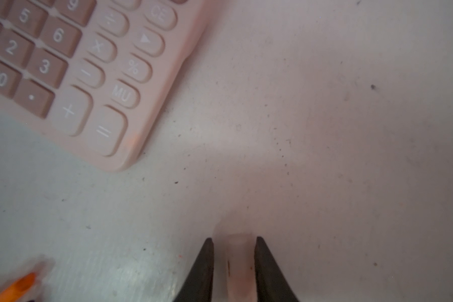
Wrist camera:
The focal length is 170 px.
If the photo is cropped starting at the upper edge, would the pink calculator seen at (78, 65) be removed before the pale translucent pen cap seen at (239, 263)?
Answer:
yes
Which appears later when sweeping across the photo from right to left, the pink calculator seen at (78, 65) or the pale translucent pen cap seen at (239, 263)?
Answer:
the pink calculator
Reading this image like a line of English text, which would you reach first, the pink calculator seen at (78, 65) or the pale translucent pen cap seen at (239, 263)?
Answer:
the pink calculator
